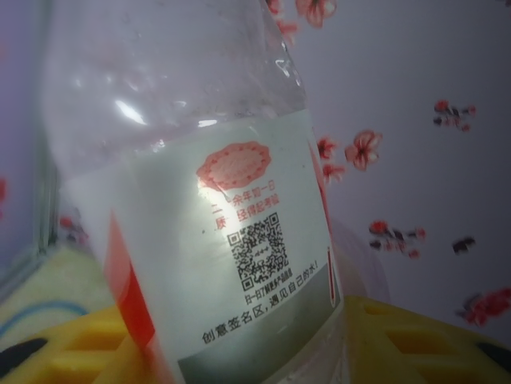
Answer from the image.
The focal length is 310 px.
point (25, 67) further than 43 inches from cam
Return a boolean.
false
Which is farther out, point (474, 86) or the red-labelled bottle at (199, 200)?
point (474, 86)
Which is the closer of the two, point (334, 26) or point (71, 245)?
point (334, 26)
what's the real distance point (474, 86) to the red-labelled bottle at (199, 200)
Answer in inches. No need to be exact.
22 inches
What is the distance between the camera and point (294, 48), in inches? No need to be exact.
18 inches
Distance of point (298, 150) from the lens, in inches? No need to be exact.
3 inches
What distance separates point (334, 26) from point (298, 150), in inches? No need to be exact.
18 inches
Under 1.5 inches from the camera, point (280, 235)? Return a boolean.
false
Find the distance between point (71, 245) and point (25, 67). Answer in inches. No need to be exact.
15 inches
